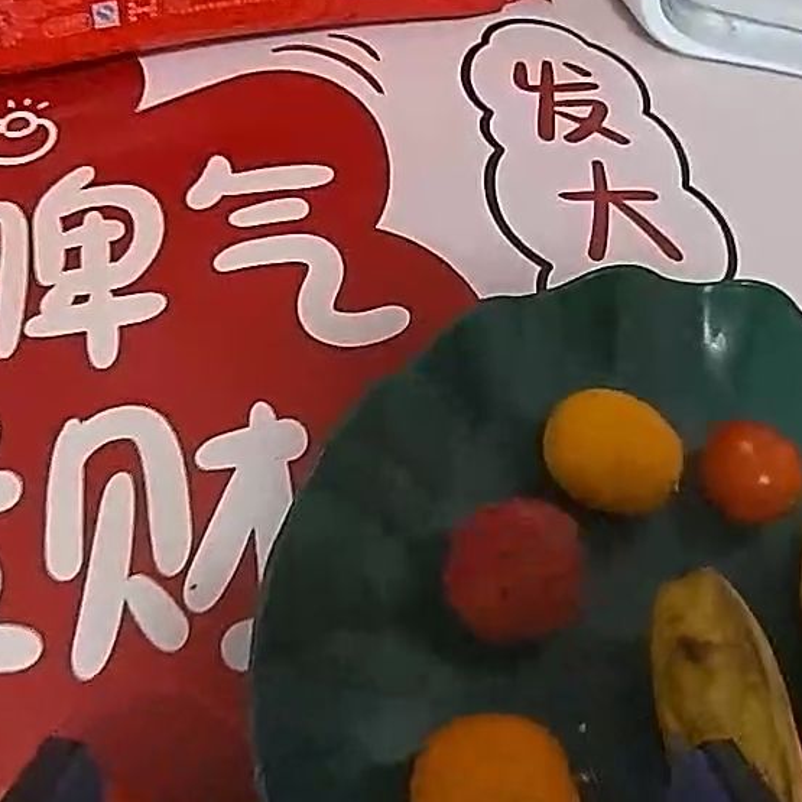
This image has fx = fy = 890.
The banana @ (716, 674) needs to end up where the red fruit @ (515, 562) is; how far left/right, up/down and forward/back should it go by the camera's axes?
left 4.3 cm; up 2.4 cm; forward 1.8 cm
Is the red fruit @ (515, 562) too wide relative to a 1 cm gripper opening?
yep
